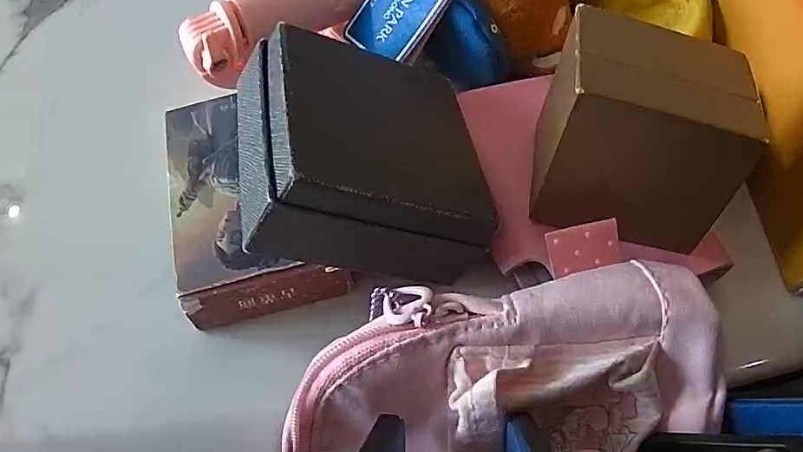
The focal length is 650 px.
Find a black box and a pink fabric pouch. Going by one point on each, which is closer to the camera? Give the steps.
Black box: pixel (363, 147), depth ≈ 17.7 cm
Pink fabric pouch: pixel (545, 356), depth ≈ 14.5 cm
Compare the depths: 14.5 < 17.7
Answer: pink fabric pouch
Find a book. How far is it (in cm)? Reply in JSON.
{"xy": [216, 234], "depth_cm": 19.5}
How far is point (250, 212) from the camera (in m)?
0.17
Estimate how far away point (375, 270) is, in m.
0.19
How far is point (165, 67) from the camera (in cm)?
26.3
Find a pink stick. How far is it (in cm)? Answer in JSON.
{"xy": [268, 9], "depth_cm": 22.7}
